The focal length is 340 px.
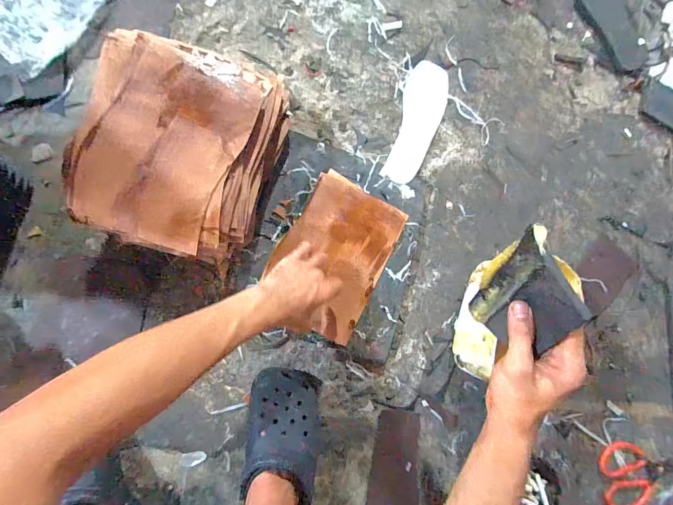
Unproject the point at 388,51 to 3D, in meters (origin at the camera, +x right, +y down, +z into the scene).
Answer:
(0.095, -0.369, 0.623)

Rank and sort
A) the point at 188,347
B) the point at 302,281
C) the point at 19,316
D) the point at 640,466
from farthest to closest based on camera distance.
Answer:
the point at 640,466 > the point at 19,316 > the point at 302,281 > the point at 188,347

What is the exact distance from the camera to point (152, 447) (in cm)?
50.5

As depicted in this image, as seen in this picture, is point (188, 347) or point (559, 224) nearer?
point (188, 347)

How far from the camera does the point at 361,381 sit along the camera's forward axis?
56.2 cm

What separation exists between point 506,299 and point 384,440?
350 mm

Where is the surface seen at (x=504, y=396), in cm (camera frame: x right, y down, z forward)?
(15.3, 13.1, 30.8)

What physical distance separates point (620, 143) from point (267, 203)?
710 mm

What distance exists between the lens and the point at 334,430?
0.54m

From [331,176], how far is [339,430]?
1.359ft

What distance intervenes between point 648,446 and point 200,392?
0.78m

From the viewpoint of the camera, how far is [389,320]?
1.849 feet

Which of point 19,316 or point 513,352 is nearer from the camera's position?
point 513,352

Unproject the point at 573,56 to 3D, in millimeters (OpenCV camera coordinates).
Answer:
(482, -398, 690)

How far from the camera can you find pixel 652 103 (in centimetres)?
70.5

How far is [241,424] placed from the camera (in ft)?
1.72

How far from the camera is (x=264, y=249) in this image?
54.9 cm

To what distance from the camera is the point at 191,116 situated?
43.4 cm

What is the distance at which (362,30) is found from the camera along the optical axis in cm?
61.8

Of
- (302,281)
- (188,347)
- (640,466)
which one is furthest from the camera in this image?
(640,466)

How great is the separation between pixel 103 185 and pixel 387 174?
0.42m

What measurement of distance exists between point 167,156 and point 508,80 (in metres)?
0.64

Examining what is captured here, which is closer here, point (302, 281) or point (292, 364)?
point (302, 281)
